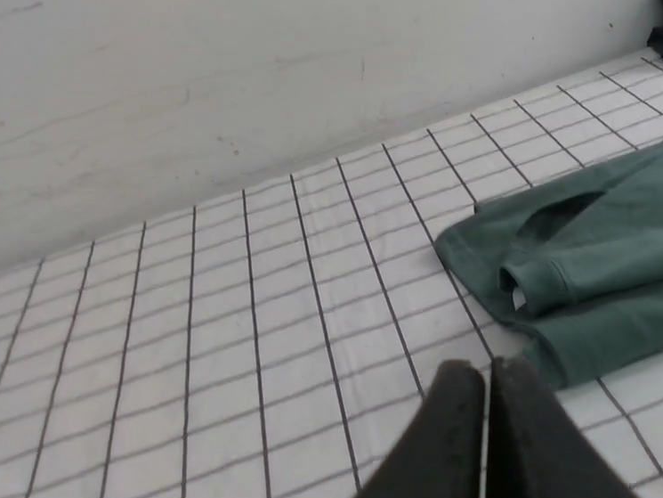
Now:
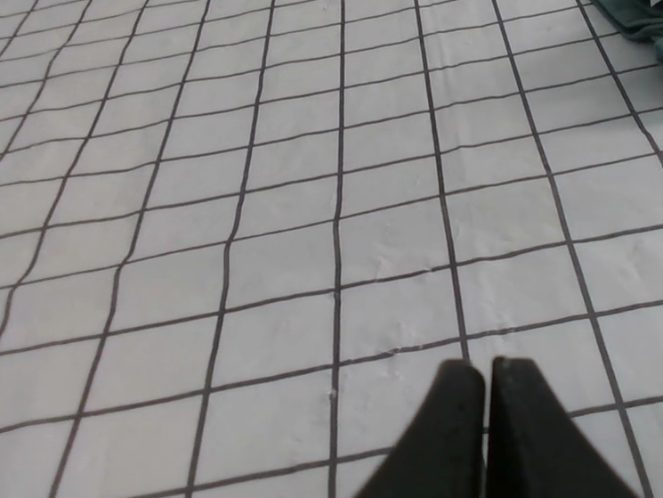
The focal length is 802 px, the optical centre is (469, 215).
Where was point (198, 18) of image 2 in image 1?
[121, 346]
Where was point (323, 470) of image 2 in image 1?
out of view
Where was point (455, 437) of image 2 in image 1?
on the gripper
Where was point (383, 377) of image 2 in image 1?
out of view
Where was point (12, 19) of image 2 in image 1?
out of view
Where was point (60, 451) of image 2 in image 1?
out of view
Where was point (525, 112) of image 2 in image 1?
hidden
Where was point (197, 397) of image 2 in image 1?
out of view
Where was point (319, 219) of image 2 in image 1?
out of view
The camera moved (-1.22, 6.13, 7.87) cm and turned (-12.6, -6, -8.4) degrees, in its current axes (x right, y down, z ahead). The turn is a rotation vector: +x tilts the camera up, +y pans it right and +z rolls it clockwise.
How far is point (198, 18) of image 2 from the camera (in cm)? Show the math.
In image 1: (121, 346)
Lens distortion: small
Corrected for the turn = (121, 346) rotated by (12.6, 6, 8.4) degrees = (216, 123)
Shift in y = 123 − 18 = 105 px
Pixels from centre = 123 − 215 = -92 px
Depth = (focal length × move down − pixels from centre × move ahead) / shift = (802 × 6.13 − (-92) × 7.87) / 105 = (4916.26 − (-724.04)) / 105 = 5640.3 / 105 = 53.7 cm
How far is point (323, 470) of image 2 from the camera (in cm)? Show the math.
In image 1: out of view, so can't triangulate
Depth ≈ 25.9 cm
